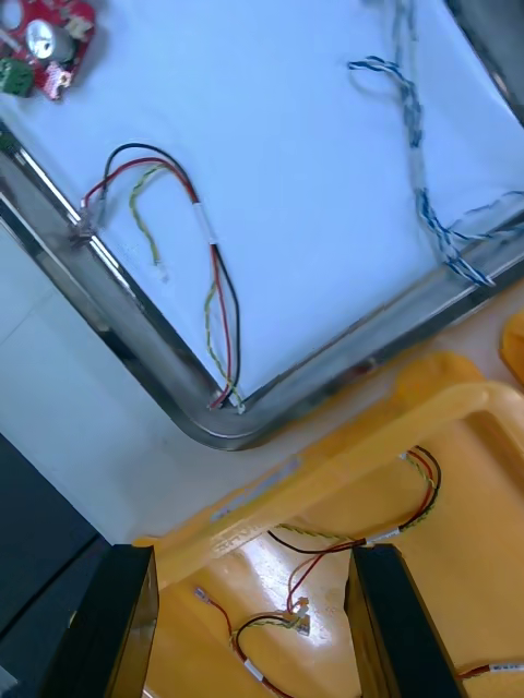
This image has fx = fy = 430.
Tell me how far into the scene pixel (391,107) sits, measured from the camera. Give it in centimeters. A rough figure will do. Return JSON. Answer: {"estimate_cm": 21}
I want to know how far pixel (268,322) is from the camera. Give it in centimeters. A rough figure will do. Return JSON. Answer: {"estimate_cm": 26}
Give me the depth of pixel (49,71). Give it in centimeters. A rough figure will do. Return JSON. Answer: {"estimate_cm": 23}
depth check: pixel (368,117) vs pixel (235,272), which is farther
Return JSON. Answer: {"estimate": "pixel (235,272)"}
